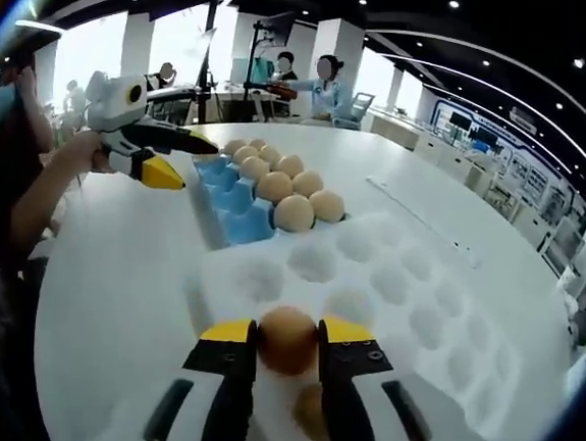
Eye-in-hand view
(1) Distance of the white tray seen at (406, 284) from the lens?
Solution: 17.7 centimetres.
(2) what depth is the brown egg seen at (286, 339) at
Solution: 9.9 centimetres.
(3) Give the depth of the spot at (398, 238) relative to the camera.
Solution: 23.1 centimetres.
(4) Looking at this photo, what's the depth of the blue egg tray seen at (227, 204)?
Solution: 23.5 centimetres.
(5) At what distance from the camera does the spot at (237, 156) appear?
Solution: 30.1 centimetres.
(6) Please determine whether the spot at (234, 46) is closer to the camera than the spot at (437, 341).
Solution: No.
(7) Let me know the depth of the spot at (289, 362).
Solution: 9.6 centimetres.
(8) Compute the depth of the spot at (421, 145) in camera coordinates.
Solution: 223.7 centimetres.
